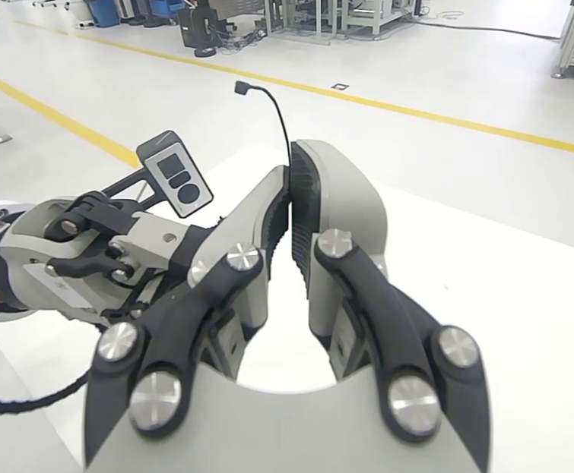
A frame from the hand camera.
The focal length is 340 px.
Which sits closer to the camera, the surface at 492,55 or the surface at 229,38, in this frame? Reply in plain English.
The surface at 492,55 is closest.
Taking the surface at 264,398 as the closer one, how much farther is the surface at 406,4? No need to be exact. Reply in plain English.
It's 12 ft deeper.
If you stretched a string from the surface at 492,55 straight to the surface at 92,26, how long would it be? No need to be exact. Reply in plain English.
About 18 ft.
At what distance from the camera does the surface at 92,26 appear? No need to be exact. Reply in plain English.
Roughly 15 ft.
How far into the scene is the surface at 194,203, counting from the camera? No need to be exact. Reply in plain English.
The depth is 1 ft.
